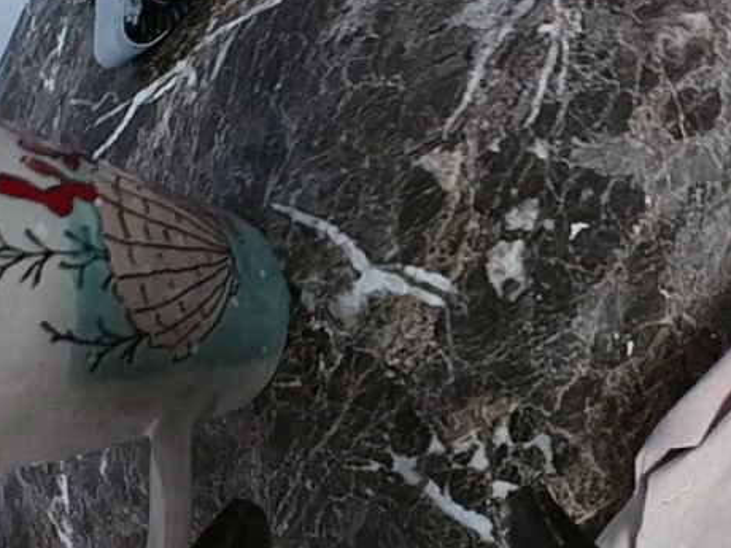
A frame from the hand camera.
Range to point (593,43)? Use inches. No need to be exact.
That's 6 in.
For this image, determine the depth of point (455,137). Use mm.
The camera is 159 mm from point (455,137).
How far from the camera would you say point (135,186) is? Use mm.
131 mm from the camera.
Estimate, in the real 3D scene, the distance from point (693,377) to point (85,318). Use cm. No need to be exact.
My estimate is 15 cm.
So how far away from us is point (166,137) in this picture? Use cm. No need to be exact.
Close to 21 cm.
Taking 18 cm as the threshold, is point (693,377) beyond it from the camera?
no
